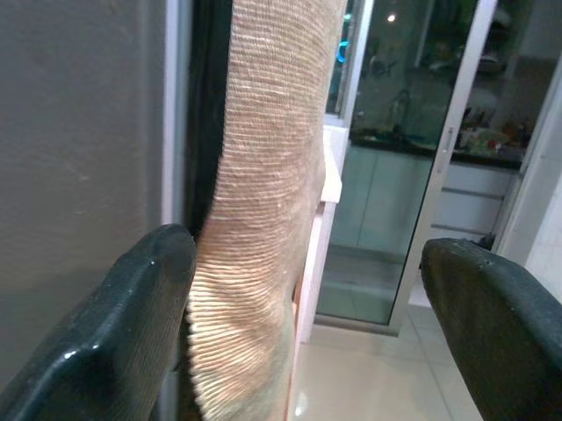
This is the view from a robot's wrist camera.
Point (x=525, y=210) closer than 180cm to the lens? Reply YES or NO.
YES
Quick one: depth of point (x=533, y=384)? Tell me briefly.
Point (x=533, y=384) lies at roughly 6.1cm from the camera.
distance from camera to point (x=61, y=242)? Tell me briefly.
In this image, the depth of point (x=61, y=242) is roughly 12.1cm.
